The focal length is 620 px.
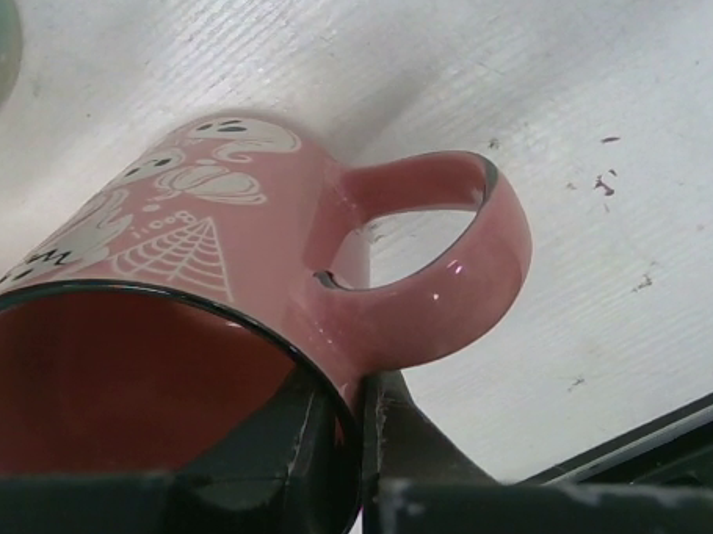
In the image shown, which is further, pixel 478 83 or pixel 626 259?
pixel 626 259

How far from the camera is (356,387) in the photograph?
0.11 m

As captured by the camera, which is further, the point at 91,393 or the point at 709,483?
the point at 709,483

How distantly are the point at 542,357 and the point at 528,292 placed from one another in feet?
0.10

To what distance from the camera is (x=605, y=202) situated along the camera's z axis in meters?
0.21

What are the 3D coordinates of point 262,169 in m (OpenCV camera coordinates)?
(-0.023, -0.024, 0.155)

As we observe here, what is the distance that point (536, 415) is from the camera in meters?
0.26

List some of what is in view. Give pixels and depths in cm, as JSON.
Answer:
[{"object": "table", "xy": [658, 36], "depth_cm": 19.0}]

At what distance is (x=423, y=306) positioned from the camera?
10.9cm

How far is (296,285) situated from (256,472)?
4.6 cm

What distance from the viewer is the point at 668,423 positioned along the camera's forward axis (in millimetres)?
255

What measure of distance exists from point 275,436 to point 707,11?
0.605 feet

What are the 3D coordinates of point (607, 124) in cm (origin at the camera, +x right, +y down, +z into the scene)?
(8.3, -4.7, 20.2)

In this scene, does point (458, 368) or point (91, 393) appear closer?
point (91, 393)

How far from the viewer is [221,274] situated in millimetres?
109

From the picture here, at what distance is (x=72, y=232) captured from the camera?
0.401 feet

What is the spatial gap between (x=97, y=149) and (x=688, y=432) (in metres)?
0.26

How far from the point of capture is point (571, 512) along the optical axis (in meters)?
0.03
